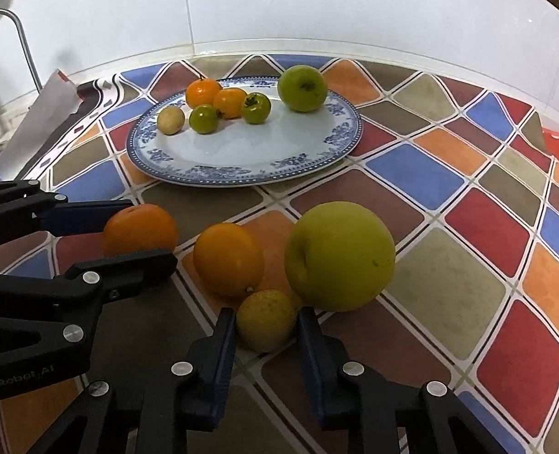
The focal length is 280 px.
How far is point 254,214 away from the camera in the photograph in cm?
17.6

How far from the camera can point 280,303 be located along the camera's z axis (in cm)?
11.2

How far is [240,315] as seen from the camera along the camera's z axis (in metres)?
0.112

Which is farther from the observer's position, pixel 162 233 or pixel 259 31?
pixel 259 31

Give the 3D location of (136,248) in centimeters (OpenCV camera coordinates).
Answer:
(-6.9, 1.0, 12.4)

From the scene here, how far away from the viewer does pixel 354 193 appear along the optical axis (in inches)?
7.45

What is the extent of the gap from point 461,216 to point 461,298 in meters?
0.072

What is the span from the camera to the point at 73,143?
26.4 cm

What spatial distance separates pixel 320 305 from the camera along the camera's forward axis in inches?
4.53

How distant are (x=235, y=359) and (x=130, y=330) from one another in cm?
5.7

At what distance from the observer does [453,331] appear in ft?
0.394

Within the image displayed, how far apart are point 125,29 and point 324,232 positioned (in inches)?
16.47

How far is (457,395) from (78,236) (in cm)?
25.0

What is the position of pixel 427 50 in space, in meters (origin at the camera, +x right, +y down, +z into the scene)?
(0.204, -0.243, 0.292)

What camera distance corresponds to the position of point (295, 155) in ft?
0.681

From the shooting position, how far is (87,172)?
0.218m

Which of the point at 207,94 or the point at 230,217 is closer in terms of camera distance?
the point at 230,217

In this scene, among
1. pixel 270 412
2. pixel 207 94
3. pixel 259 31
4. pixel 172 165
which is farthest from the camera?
pixel 259 31

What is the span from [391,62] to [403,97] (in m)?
0.054

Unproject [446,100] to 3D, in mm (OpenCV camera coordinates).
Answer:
(222, -168, 298)

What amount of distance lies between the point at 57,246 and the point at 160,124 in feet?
0.475

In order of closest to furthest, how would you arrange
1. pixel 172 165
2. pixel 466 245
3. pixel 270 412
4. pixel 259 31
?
1. pixel 270 412
2. pixel 466 245
3. pixel 172 165
4. pixel 259 31

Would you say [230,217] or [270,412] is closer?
[270,412]
